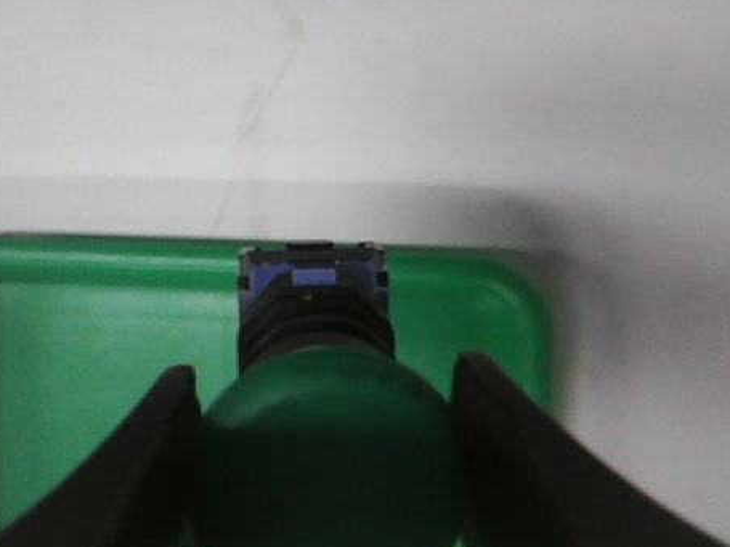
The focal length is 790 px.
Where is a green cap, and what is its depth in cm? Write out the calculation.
Position in the image: (331, 501)
Endpoints: (196, 478), (461, 478)
Span in pixels = 461 - 196 = 265 px
Real span ≈ 3.3 cm
Depth = focal length · real span / span in pixels = 790 · 3.3 / 265 = 9.8 cm
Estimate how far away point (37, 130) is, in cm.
33.2
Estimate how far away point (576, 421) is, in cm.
31.1
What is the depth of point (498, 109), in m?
0.31
